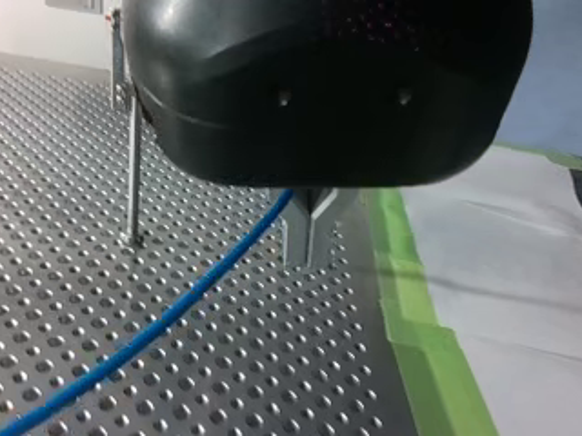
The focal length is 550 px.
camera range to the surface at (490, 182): 0.686 m
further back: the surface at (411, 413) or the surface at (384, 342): The surface at (384, 342)
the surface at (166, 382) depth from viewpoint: 0.312 m
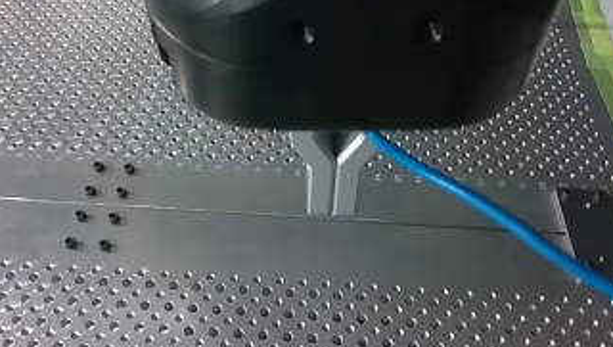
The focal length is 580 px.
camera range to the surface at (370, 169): 0.586 m
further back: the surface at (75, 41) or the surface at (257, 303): The surface at (75, 41)
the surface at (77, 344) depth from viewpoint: 0.453 m
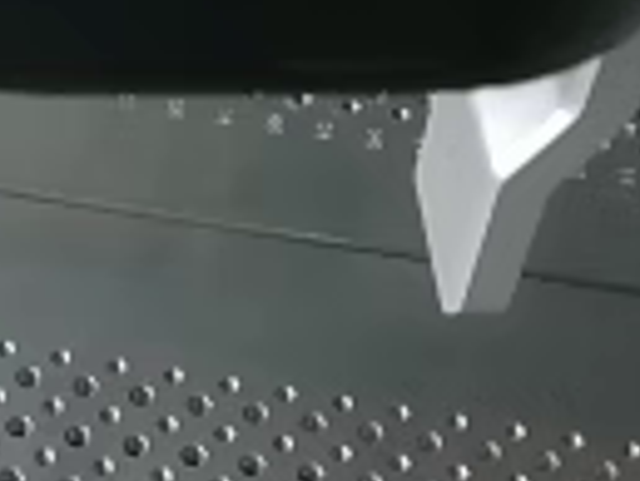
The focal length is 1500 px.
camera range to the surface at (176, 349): 0.534 m
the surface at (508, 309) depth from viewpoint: 0.574 m
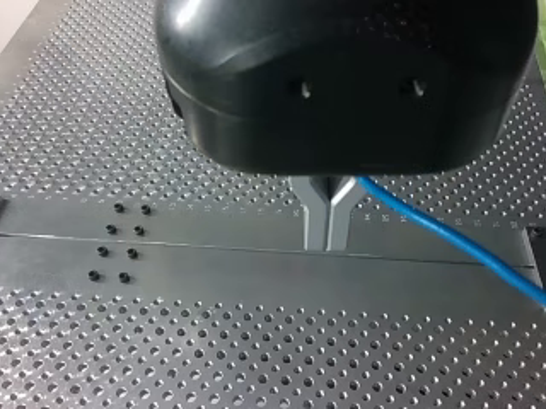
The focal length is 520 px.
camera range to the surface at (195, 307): 0.499 m
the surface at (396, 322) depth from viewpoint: 0.486 m
